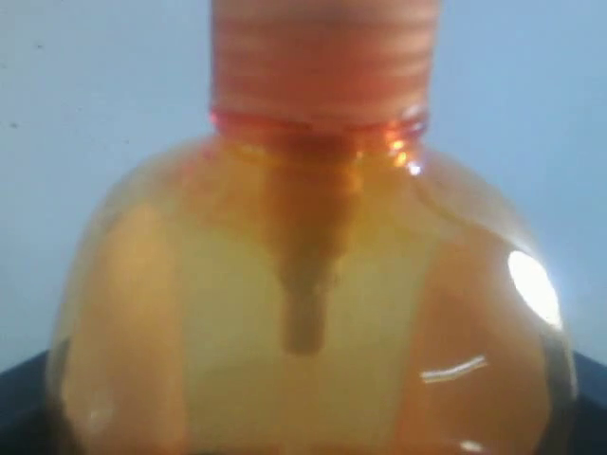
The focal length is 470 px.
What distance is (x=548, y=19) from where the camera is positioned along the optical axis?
0.529 meters

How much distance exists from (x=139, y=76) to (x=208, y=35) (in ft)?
0.232

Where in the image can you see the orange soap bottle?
(191, 323)

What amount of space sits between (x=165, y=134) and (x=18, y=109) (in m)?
0.118

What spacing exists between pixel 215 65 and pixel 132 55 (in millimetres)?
76

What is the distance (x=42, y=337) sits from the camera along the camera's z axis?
46.3 centimetres

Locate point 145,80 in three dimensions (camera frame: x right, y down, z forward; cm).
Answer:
(-13.8, -11.2, 41.8)

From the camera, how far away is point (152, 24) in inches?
15.96

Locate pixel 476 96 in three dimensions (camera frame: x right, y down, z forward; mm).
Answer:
(198, -124, 530)

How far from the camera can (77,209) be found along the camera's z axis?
1.424ft

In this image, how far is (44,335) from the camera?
462 mm

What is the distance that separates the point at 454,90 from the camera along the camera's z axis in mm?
519

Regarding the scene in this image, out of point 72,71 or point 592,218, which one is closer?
point 72,71

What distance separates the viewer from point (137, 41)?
0.406 m

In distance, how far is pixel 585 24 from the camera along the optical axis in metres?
0.545

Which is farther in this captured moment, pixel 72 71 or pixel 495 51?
pixel 495 51

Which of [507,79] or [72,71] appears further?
[507,79]
